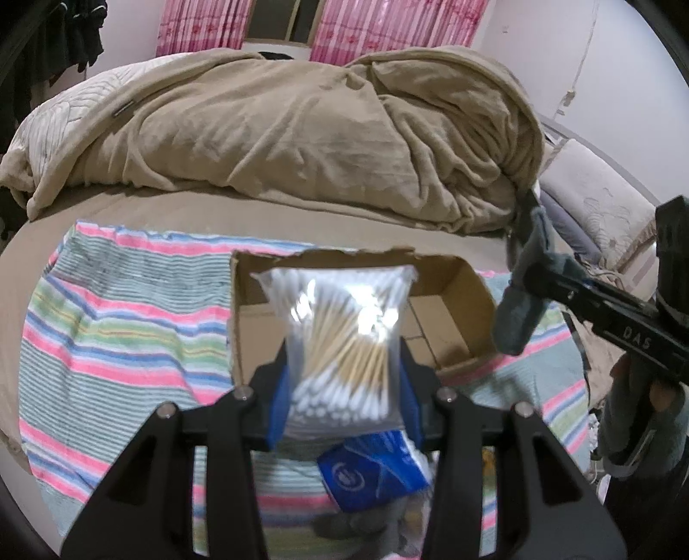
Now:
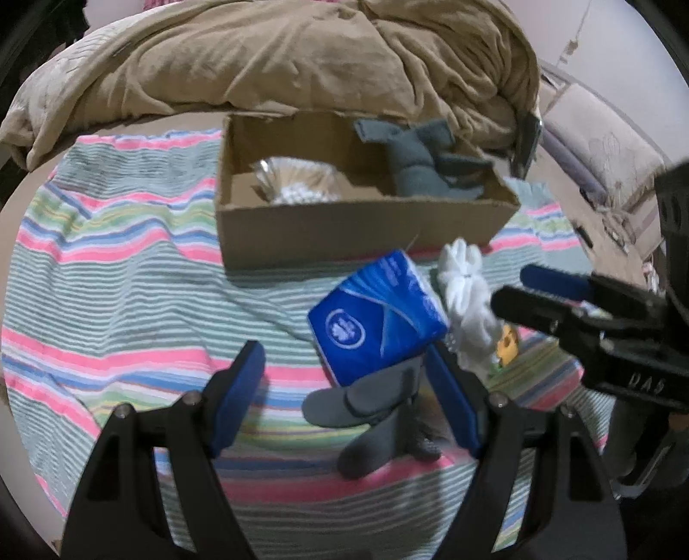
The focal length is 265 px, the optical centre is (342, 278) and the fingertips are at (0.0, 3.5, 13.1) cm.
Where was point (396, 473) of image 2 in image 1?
out of view
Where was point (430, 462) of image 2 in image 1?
[410, 557]
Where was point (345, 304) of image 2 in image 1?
[349, 459]
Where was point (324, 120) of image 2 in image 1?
[331, 258]
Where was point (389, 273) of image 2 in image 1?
[387, 442]
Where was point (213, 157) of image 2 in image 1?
[218, 275]
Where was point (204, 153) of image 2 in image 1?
[209, 269]
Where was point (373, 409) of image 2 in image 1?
[369, 530]
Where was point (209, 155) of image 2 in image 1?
[214, 272]
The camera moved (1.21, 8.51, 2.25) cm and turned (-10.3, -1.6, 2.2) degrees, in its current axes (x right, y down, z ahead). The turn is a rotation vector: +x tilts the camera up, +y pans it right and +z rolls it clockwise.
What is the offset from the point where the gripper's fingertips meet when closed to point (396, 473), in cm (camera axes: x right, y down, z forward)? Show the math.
Match in image 1: out of view, so can't triangulate
Depth by eye ≈ 11.5 cm
Right of the camera ≈ 3.0 cm
Down from the camera ≈ 10.8 cm
From the fingertips = (right, down, depth) − fingertips = (3.0, 10.8, 11.5) − (0.0, 3.5, 13.1) = (3.0, 7.3, -1.6) cm
Between the fingers? no
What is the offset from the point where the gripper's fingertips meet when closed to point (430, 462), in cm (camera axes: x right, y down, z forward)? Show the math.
Match in image 1: (410, 557)
Lens distortion: too large to triangulate
Depth by eye ≈ 12.8 cm
Right of the camera ≈ 5.5 cm
Down from the camera ≈ 11.4 cm
From the fingertips = (right, down, depth) − fingertips = (5.5, 11.4, 12.8) − (0.0, 3.5, 13.1) = (5.5, 7.9, -0.3) cm
Between the fingers? no
